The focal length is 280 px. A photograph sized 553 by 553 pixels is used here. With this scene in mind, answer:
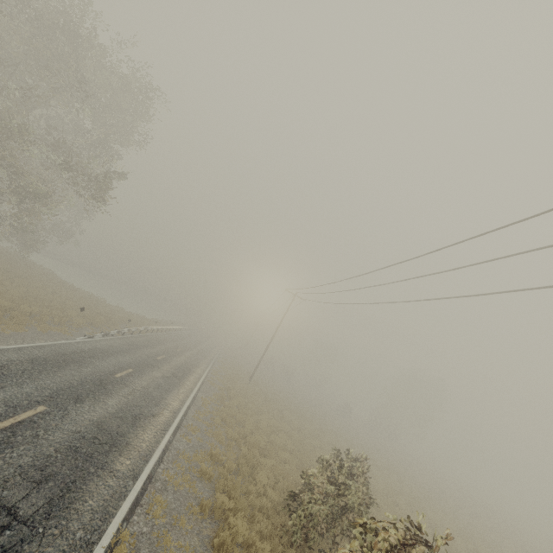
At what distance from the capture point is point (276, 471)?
40.9ft

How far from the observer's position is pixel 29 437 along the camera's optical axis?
22.7 feet

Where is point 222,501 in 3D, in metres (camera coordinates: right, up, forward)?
(-1.59, -6.62, 8.13)

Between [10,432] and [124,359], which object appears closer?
[10,432]

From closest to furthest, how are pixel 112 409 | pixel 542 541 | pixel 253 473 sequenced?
pixel 112 409 → pixel 253 473 → pixel 542 541

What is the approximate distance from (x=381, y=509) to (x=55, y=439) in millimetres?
16075

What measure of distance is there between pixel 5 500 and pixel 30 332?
11573 millimetres

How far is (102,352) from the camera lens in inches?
626

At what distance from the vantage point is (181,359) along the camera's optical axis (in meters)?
24.8

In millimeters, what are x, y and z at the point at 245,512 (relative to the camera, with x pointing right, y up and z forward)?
(-927, -7145, 8359)

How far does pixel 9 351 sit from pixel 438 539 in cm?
1458

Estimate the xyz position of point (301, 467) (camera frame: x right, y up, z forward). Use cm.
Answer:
(133, -1031, 1496)

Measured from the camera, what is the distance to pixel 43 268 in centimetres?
3300

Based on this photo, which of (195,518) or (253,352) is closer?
(195,518)

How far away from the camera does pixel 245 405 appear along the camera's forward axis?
21.2 meters

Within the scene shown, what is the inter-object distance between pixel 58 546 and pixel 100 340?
15351 mm

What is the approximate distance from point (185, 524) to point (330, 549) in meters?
4.85

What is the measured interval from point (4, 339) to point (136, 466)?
888cm

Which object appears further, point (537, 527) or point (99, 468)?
point (537, 527)

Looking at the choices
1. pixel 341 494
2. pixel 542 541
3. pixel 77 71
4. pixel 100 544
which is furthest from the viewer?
pixel 542 541
